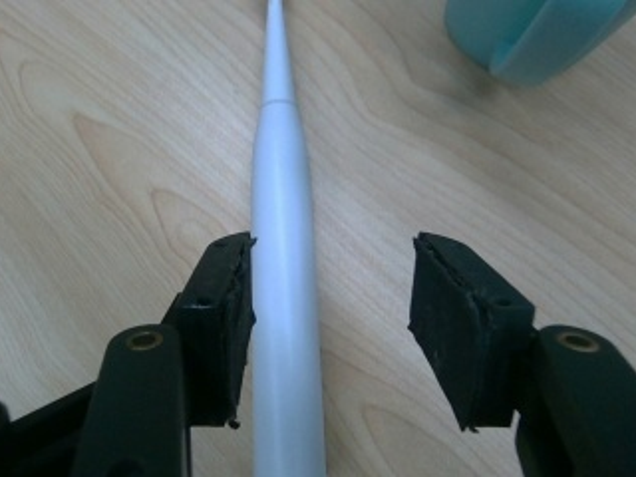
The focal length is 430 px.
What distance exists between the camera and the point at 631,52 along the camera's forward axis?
20.1 centimetres

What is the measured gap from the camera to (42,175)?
0.19m

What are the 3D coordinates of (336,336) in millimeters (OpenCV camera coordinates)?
(7, 39, 174)

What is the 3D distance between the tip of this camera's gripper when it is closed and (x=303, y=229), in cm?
5.4

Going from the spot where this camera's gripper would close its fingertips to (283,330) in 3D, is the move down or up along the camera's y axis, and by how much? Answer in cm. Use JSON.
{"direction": "down", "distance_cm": 2.7}

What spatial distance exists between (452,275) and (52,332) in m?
0.17

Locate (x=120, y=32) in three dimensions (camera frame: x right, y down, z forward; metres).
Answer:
(-0.098, -0.102, 0.207)

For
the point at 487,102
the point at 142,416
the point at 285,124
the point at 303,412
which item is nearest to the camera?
the point at 142,416

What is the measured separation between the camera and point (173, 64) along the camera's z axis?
0.20 meters

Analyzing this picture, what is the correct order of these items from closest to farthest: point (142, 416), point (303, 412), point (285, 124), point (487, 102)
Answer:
point (142, 416)
point (303, 412)
point (285, 124)
point (487, 102)

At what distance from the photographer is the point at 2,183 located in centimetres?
19.0

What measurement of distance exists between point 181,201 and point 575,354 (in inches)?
6.29

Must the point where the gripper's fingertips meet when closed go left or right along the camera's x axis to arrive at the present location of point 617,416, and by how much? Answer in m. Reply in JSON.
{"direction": "right", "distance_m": 0.033}

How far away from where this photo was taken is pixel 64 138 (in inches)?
7.66

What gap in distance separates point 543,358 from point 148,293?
0.15 metres

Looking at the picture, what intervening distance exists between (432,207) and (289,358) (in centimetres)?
8.7

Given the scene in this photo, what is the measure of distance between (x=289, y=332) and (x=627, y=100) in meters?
0.18

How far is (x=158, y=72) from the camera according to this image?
0.20 metres

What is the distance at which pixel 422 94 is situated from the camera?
0.20m

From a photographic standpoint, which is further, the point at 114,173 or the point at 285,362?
the point at 114,173

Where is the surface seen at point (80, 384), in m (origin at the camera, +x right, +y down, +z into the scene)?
(-0.096, 0.059, 0.169)

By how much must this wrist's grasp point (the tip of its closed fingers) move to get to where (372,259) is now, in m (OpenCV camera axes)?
(0.019, 0.002, 0.068)

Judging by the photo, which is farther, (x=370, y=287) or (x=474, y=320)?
(x=370, y=287)

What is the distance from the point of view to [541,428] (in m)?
0.07

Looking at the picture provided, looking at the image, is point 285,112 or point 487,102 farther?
point 487,102

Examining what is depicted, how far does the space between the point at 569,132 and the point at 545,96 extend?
0.02m

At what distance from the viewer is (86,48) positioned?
0.20 meters
